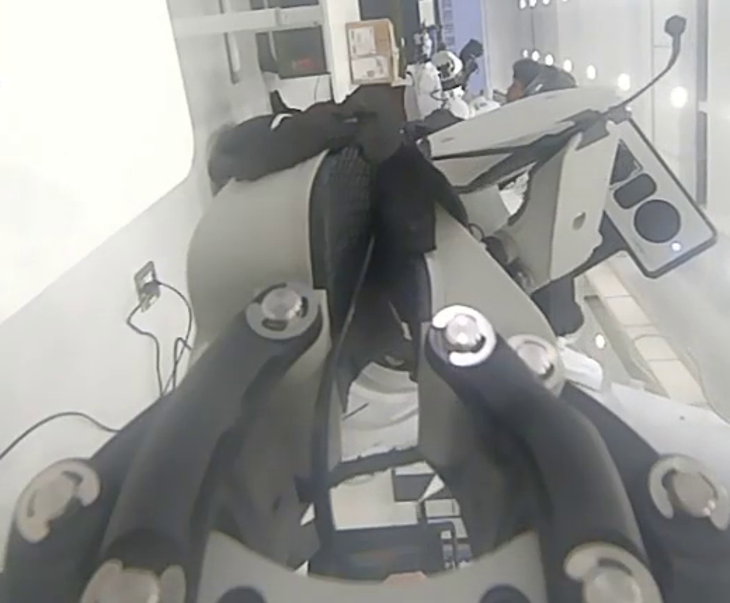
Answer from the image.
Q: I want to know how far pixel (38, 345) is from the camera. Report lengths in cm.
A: 144.3 centimetres.
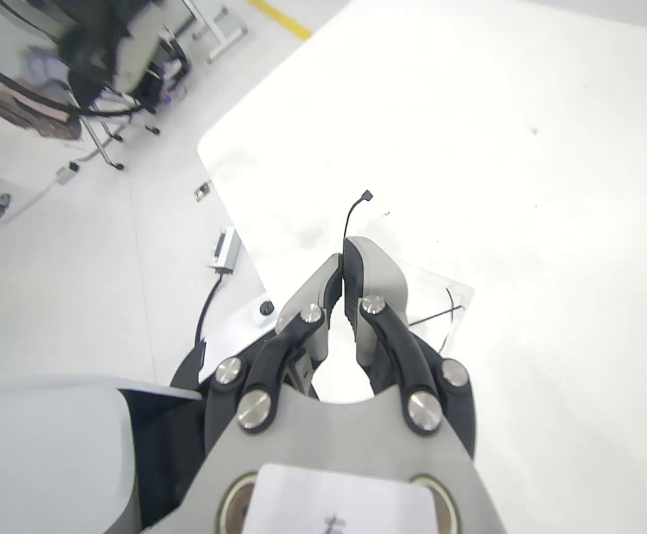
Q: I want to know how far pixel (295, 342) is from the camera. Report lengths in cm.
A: 7.5 centimetres.
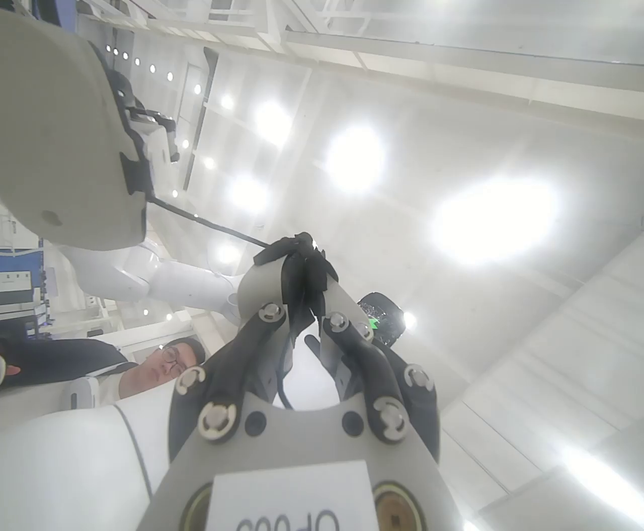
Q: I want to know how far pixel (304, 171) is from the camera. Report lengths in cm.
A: 511.3 centimetres.
